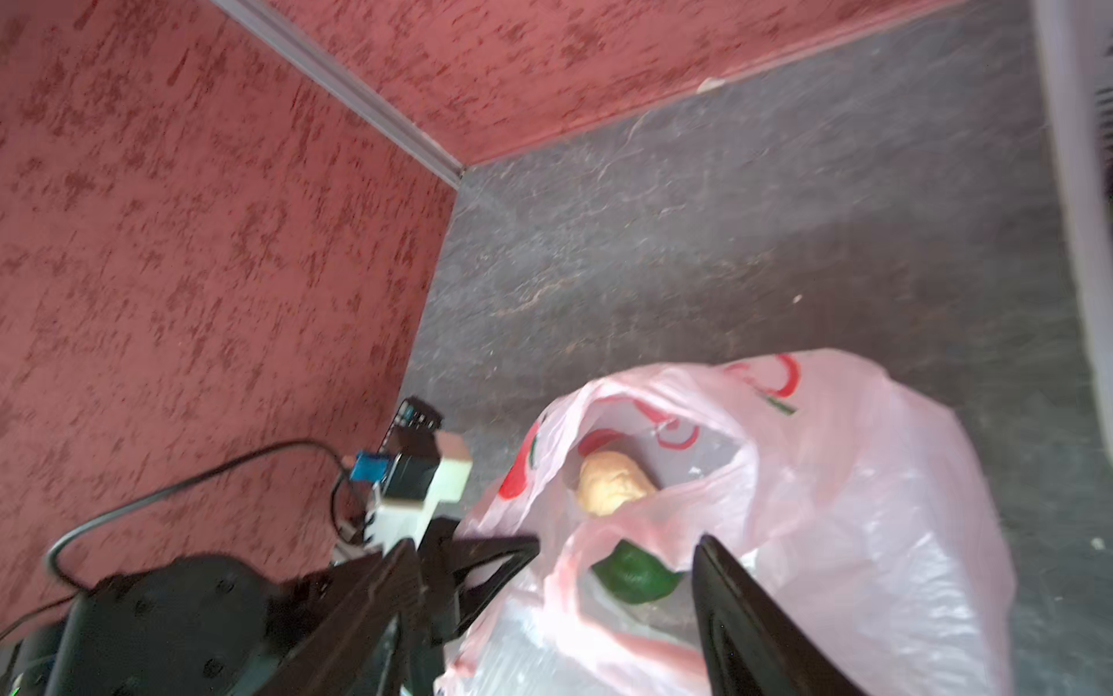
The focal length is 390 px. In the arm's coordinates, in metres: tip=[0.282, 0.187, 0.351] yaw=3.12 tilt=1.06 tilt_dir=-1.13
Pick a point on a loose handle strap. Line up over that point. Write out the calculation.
Loose handle strap: at (626, 529)
Where the gripper would land: (786, 538)
Gap right in the picture ≈ -0.028 m
Gap up in the picture ≈ 0.006 m
Picture right, in the arm's axes = (cos(yaw), sin(yaw)) = (cos(3.12), sin(3.12)) = (-1.000, 0.022)
Picture up, in the arm's axes = (-sin(yaw), cos(yaw)) = (-0.022, -1.000)
Move = gap right · picture right + gap up · picture up = -0.028 · (-1.000, 0.022) + 0.006 · (-0.022, -1.000) = (0.028, -0.007) m
New position = tip + move = (0.282, 0.187) + (0.028, -0.007) = (0.310, 0.180) m
Length of the move = √(0.028² + (-0.007)²) = 0.029 m
Already lined up (within 0.02 m)? 0.029 ≥ 0.02, so no
